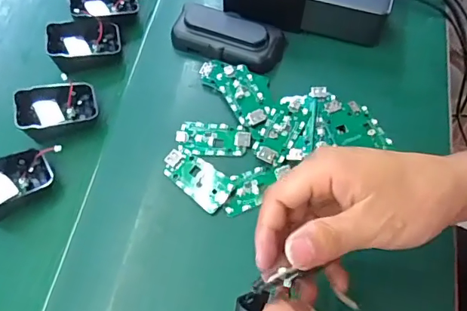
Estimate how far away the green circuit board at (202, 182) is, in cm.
38.7
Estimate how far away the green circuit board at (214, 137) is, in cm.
40.7
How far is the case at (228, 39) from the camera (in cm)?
44.7
